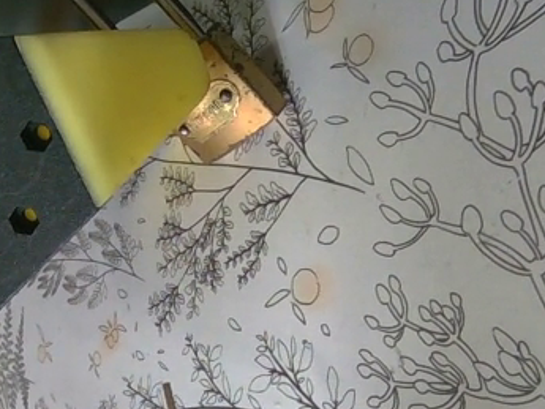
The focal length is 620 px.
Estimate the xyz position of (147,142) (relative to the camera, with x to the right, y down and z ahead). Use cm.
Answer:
(-2.6, -1.3, 12.7)

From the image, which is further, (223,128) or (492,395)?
(223,128)

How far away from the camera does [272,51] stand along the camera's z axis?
0.166 metres

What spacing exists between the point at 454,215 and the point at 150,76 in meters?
0.066

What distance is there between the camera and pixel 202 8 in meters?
0.190

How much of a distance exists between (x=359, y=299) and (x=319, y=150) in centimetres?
3.7

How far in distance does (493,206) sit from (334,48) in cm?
5.5

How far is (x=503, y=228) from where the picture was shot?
116 millimetres

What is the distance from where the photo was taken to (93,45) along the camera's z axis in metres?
0.120

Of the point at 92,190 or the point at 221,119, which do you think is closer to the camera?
the point at 92,190

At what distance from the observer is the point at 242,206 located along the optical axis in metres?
0.168

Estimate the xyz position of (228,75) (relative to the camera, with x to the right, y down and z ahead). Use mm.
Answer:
(-11, -31, 155)

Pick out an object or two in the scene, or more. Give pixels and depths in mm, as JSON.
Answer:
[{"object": "padlock", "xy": [231, 111], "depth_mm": 159}]

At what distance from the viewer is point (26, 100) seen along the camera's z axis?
0.115 metres

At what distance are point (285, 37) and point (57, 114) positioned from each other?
0.068m

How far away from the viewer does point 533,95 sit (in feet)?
0.377

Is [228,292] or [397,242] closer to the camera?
[397,242]

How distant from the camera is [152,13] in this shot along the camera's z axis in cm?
21.0
